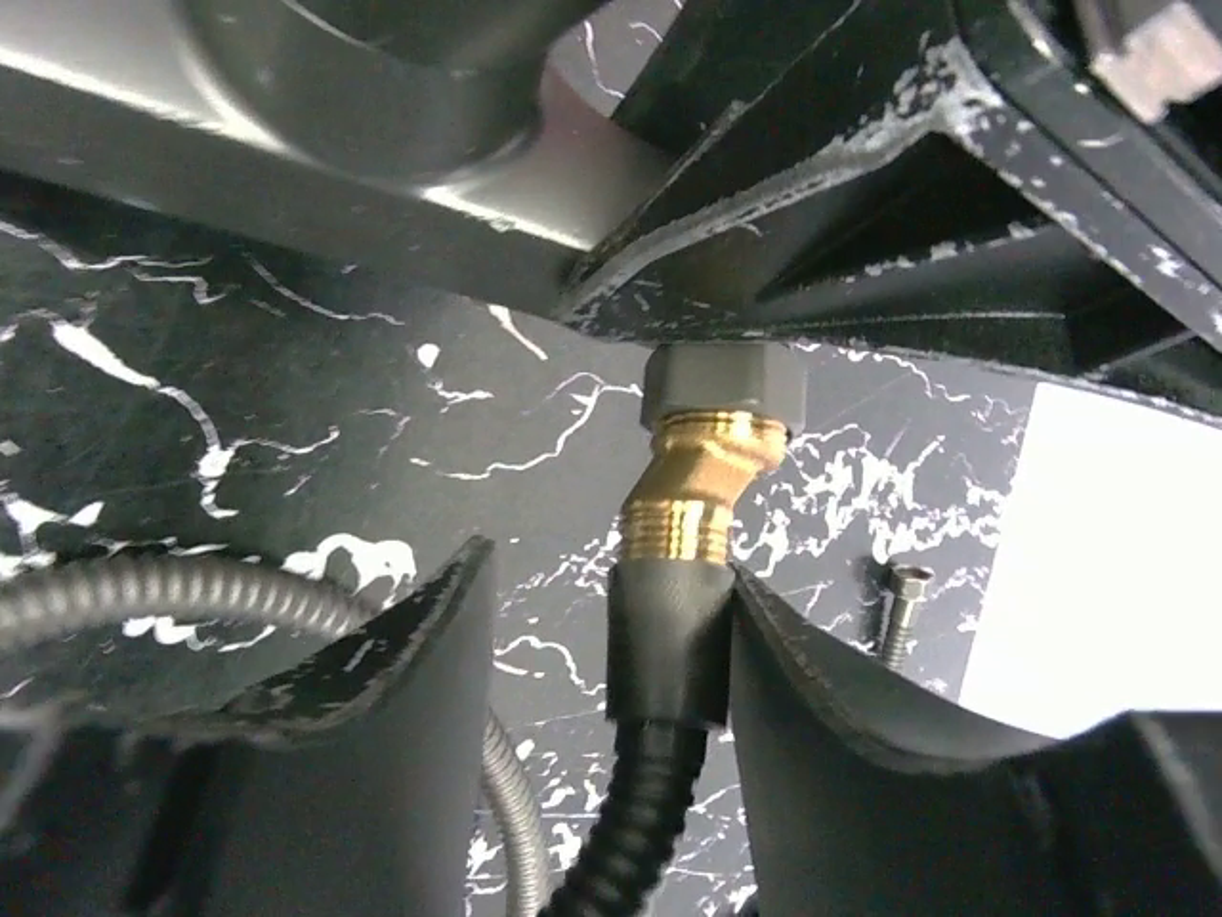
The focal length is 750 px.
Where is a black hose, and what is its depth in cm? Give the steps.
Location: (625, 854)
Edges: (601, 814), (673, 844)
Apparent size = sqrt((673 - 601)**2 + (844 - 814)**2) = 78 px
Real size ~ 1.1 cm
Distance = focal length * real size / apparent size = 750 * 1.1 / 78 = 10.6 cm
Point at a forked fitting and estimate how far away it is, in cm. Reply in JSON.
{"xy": [722, 409], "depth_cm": 13.0}
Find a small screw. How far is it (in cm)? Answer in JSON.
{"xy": [909, 581], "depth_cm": 41.5}
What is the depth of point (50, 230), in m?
0.136
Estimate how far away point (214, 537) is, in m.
0.167
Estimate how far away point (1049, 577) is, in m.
0.545
